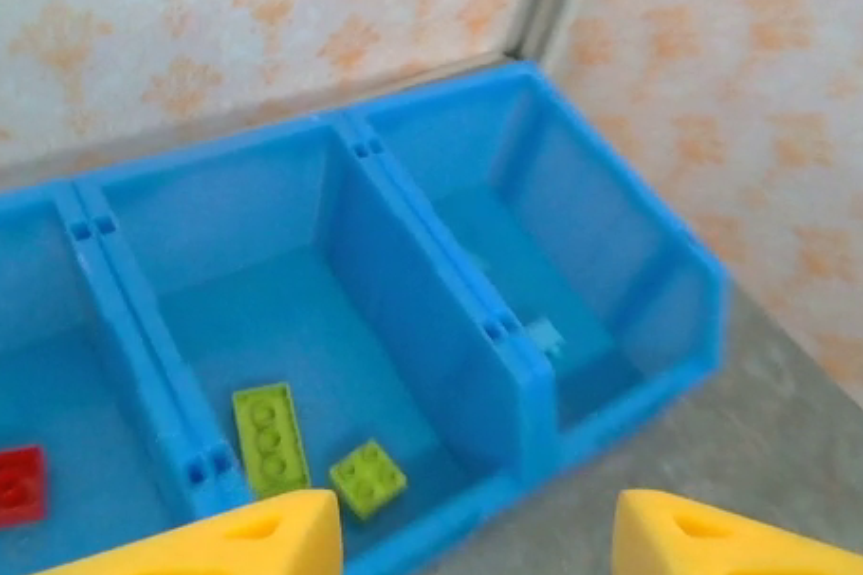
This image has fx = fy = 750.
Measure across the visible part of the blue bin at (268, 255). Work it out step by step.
Physical span ~ 25.1 cm
Edges: (172, 154), (460, 538)
Span in pixels = sqrt((460 - 172)**2 + (538 - 154)**2) = 480 px
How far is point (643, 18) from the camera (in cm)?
65.6
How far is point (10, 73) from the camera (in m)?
0.448
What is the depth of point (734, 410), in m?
0.524
